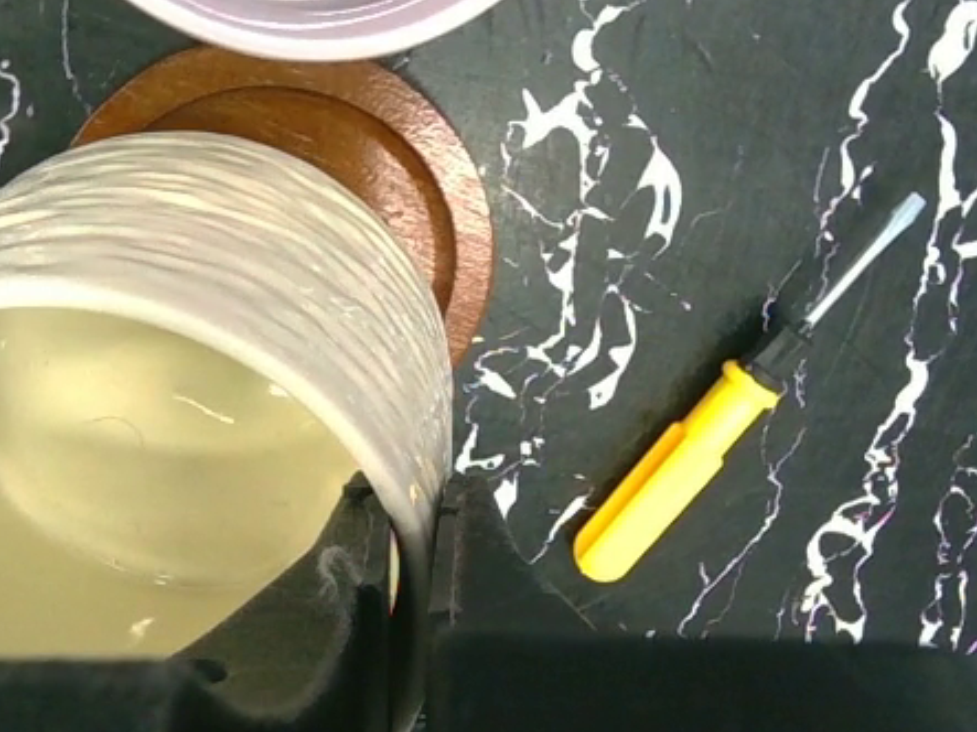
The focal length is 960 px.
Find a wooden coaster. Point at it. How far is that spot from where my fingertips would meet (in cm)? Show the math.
Where the fingertips would meet: pixel (423, 493), depth ≈ 14.9 cm
Wooden coaster: pixel (338, 115), depth ≈ 22.4 cm
Ahead = object depth − fingertip depth = 22.4 − 14.9 = 7.5 cm
Right of the fingertips ≈ -2.4 cm
Down from the fingertips ≈ -8.0 cm
Distance = √(ahead² + right² + down²) = √(7.5² + (-2.4)² + (-8.0)²) = 11.2 cm
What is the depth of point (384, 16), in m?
0.14
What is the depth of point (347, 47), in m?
0.13
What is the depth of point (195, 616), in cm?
18.0
